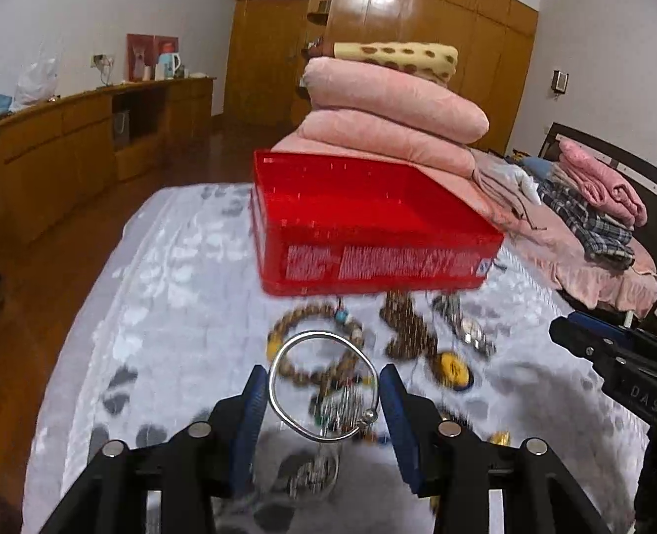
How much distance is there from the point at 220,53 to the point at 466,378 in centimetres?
411.0

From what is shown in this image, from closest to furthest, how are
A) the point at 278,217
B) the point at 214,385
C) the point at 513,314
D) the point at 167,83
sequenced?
the point at 214,385
the point at 513,314
the point at 278,217
the point at 167,83

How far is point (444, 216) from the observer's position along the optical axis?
1.287ft

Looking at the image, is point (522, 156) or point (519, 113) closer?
point (522, 156)

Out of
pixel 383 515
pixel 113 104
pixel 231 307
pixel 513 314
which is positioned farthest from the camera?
pixel 113 104

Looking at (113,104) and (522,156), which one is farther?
(522,156)

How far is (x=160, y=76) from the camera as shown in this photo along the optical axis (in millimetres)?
1619

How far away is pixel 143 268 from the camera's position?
9.78 inches

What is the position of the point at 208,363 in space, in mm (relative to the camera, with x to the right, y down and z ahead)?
(-79, 63, 183)

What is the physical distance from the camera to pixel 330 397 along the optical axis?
174mm

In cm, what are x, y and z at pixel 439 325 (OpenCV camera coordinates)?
(10.0, 5.1, 25.6)

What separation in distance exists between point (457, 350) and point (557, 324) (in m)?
0.09

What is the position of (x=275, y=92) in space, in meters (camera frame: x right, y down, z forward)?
(-0.652, -2.207, 3.325)

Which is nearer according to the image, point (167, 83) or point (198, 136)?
point (167, 83)

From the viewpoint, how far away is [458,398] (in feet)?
0.63

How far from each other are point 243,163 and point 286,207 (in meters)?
1.90

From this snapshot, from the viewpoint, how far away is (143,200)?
1406 millimetres

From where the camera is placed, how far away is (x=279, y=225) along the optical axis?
21.3 centimetres

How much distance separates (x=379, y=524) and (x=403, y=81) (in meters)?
1.06

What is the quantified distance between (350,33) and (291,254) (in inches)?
133.50

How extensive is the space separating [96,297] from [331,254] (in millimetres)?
209

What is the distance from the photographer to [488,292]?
314 millimetres

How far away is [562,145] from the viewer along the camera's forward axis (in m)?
0.97
